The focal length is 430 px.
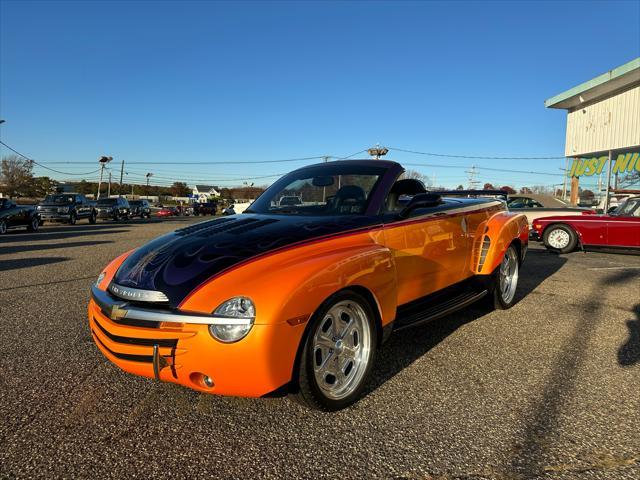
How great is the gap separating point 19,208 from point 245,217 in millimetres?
18611

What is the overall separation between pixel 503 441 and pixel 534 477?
1.01 ft

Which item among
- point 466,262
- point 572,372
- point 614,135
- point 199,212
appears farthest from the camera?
point 199,212

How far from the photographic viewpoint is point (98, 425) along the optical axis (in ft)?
8.21

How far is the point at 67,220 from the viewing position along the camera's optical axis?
77.8 ft

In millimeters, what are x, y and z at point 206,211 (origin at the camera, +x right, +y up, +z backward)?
(-13770, 3458, -52500)

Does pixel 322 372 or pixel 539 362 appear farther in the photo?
pixel 539 362

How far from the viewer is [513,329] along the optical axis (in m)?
4.41

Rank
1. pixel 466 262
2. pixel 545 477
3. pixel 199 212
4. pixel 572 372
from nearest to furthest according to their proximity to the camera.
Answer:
1. pixel 545 477
2. pixel 572 372
3. pixel 466 262
4. pixel 199 212

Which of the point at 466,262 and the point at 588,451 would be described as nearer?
the point at 588,451

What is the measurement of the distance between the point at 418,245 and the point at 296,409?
163 centimetres

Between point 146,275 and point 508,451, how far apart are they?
227cm

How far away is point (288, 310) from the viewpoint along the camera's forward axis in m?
2.29

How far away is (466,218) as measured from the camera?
4379 mm

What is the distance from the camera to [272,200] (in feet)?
13.6

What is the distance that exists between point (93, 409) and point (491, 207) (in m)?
4.42

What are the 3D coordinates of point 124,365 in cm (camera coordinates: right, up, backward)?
(-113, -73, -250)

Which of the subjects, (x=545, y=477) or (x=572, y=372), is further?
(x=572, y=372)

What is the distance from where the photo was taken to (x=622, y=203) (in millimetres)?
10430

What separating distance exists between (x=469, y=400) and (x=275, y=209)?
223 centimetres

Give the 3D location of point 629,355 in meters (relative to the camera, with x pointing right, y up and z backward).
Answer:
(2.66, -0.99, -3.71)

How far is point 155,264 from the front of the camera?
273cm

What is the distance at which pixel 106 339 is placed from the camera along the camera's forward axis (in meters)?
2.58
